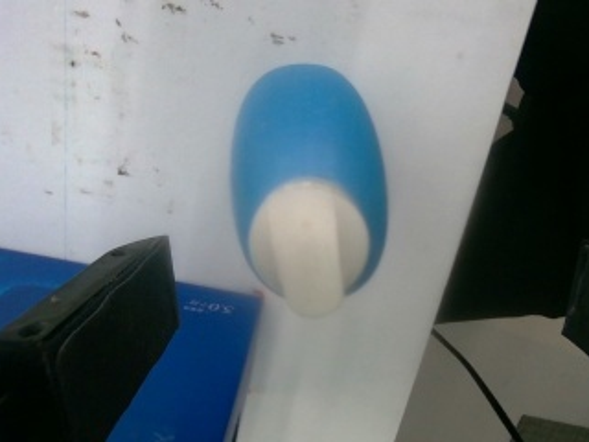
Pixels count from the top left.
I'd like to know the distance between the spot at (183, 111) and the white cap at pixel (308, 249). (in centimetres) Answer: 21.5 centimeters
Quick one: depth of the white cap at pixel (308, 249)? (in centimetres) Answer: 10.2 centimeters
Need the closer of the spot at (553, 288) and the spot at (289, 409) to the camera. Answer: the spot at (289, 409)
